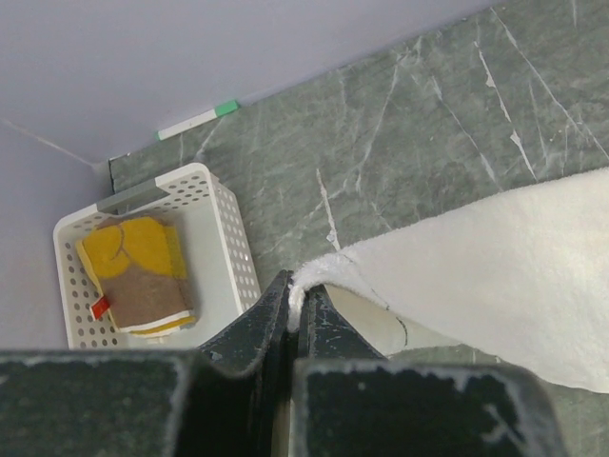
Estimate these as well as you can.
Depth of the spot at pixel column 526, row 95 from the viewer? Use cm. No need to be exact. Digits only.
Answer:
44
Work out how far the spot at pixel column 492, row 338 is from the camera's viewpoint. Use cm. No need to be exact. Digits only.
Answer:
40
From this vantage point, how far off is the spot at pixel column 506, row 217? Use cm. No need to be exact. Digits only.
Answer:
41
